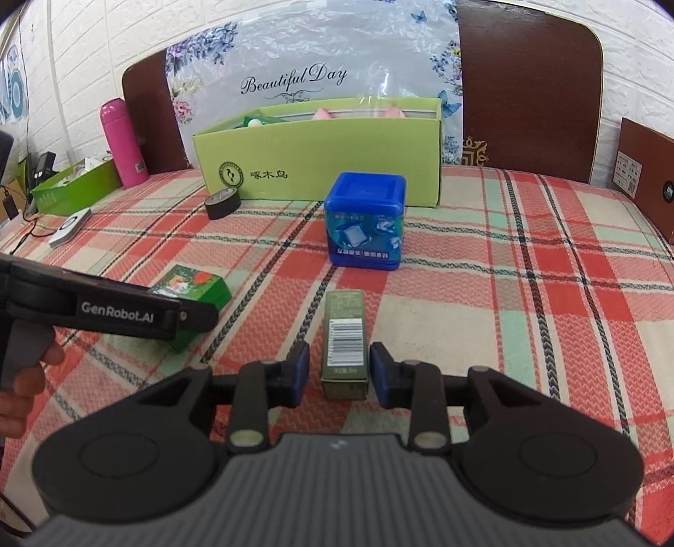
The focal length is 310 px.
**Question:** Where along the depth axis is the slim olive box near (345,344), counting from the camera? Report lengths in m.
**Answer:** 0.132 m.

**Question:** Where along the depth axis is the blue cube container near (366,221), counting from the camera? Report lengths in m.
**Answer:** 0.209 m.

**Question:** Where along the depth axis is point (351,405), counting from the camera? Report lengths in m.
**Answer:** 0.149 m.

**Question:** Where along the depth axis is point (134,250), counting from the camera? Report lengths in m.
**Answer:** 0.305 m.

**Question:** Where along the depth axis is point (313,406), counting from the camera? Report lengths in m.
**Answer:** 0.150 m.

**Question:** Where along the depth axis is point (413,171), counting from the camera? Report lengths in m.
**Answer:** 0.274 m.

